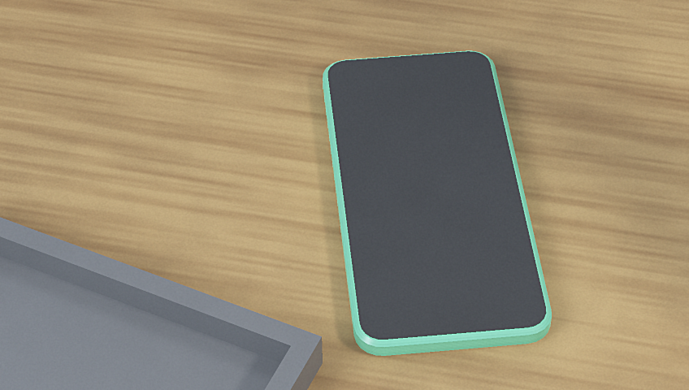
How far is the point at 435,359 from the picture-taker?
543mm

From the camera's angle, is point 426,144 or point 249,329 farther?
point 426,144

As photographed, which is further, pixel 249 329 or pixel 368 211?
pixel 368 211

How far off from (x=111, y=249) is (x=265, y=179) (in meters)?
0.064

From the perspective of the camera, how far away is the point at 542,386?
0.535 m

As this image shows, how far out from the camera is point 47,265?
22.10 inches

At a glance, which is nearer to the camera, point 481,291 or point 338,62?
point 481,291

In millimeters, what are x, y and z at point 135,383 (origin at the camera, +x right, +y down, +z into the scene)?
(-70, 63, 534)

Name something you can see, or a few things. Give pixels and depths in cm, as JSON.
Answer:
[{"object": "phone", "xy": [431, 205], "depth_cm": 57.9}]

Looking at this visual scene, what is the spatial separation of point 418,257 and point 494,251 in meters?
0.027

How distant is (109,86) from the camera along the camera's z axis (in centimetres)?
63.4

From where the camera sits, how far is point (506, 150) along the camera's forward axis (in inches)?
23.49

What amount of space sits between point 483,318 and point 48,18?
0.237 meters

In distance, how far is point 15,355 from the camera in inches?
21.34

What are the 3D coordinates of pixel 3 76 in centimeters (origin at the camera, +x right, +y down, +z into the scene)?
(-13.7, -4.8, 63.8)

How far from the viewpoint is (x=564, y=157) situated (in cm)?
60.6

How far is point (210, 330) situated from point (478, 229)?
0.104 m

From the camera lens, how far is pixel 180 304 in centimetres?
54.1
